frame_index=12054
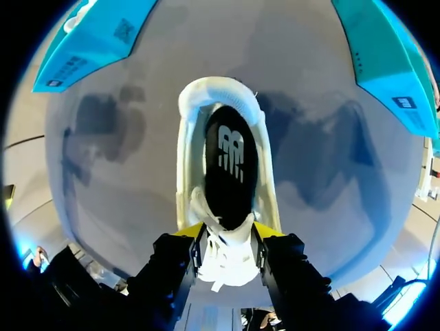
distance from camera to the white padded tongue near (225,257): 146 mm
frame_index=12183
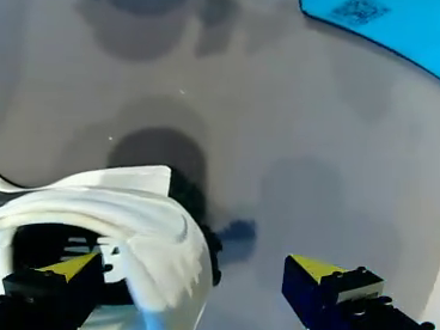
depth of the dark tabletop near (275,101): 190 mm
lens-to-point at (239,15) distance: 180 mm
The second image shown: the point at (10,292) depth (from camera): 53 mm
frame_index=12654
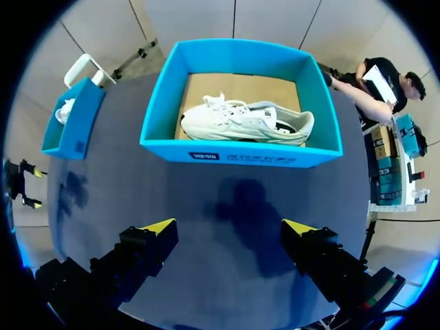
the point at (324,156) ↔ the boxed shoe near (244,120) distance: 163 mm
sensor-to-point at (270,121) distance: 247 mm
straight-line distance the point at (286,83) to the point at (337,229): 491 mm
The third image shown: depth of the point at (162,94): 255 mm
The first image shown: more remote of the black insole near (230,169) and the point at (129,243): the point at (129,243)
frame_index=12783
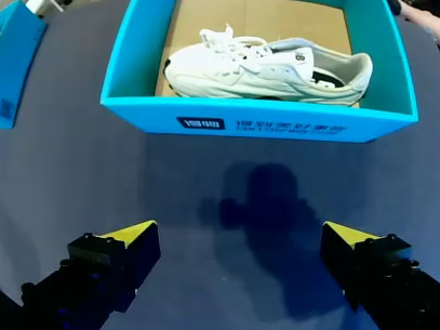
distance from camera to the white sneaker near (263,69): 241 mm
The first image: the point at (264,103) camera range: 172 mm
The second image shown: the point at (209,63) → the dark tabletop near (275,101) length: 58 mm
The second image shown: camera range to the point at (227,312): 192 mm
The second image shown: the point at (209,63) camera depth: 176 mm
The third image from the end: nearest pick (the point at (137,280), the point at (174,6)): the point at (137,280)
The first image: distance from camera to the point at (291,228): 220 mm
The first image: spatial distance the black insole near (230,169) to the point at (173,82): 147 mm
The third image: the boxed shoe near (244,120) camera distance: 249 mm
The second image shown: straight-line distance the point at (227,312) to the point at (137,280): 158 mm
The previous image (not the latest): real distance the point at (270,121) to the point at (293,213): 234 mm
